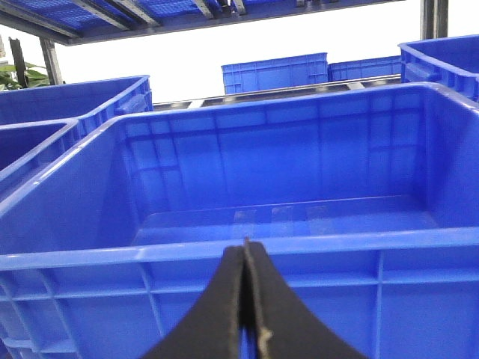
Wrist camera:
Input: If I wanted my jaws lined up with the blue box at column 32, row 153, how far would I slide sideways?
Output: Left: 230 mm
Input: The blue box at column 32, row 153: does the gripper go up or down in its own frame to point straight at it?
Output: Down
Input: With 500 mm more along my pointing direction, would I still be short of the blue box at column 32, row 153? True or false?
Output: False
